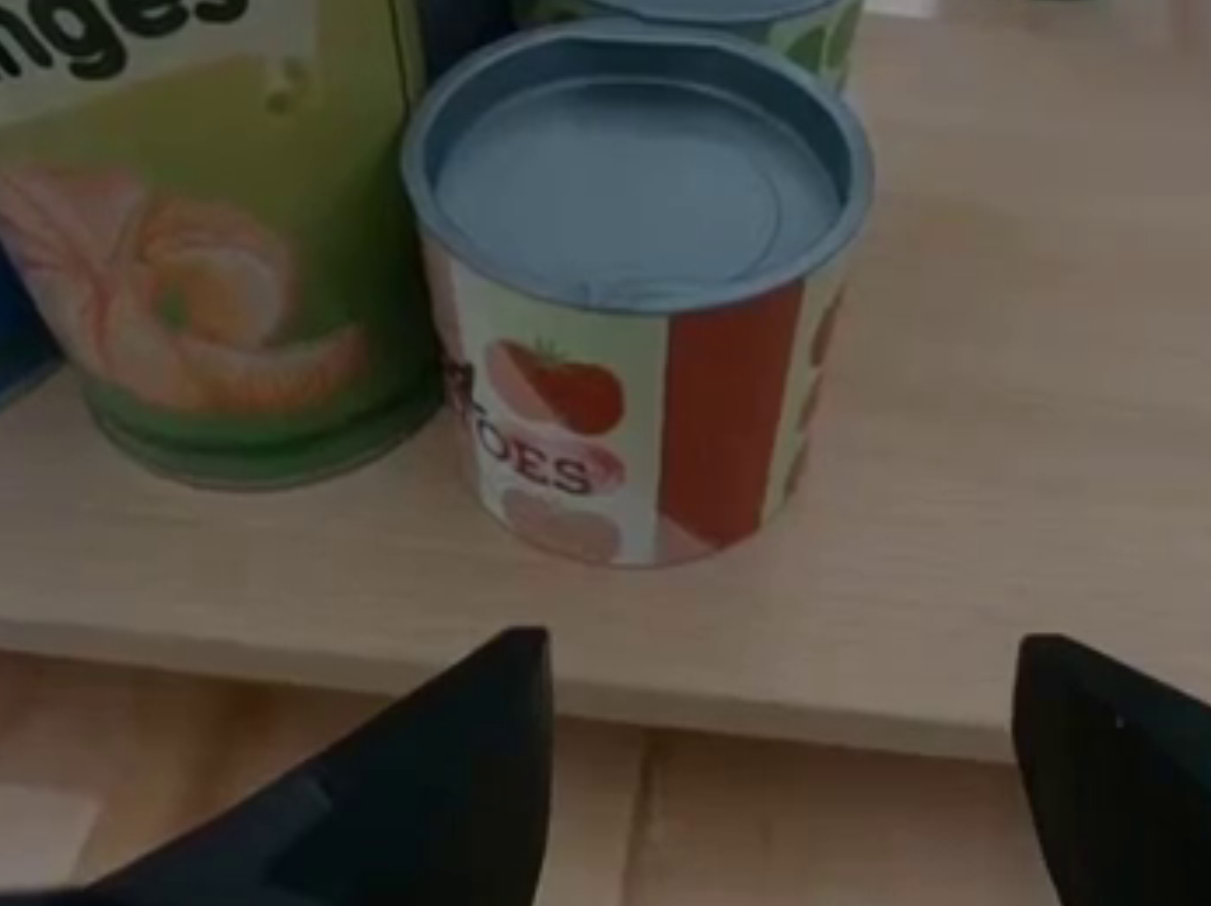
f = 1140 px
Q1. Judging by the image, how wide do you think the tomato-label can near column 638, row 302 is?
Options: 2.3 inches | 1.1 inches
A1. 2.3 inches

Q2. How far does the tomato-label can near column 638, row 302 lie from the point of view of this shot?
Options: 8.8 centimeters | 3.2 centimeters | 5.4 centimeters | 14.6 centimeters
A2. 14.6 centimeters

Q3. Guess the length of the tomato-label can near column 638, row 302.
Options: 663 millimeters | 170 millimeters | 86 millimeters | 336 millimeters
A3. 86 millimeters

